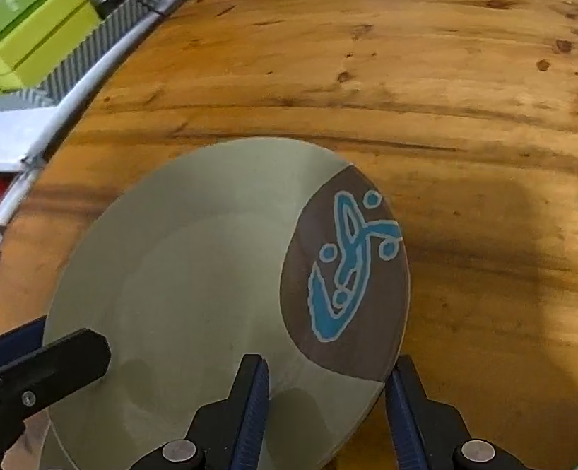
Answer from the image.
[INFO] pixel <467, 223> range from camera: 20 centimeters
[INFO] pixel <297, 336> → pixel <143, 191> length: 10 centimeters
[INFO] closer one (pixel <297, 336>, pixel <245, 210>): pixel <297, 336>
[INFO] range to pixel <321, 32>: 34 centimeters
